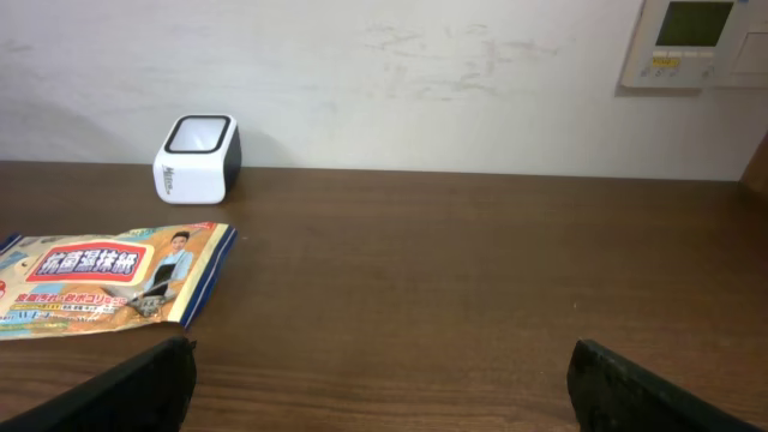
- Determine if the packet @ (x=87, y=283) is positioned left of the end effector. Write 1 for yes and 0 for no.
- 1
- How much does the wrist need to advance for the fingertips to be even with the packet? Tell me briefly.
- 0.199m or so.
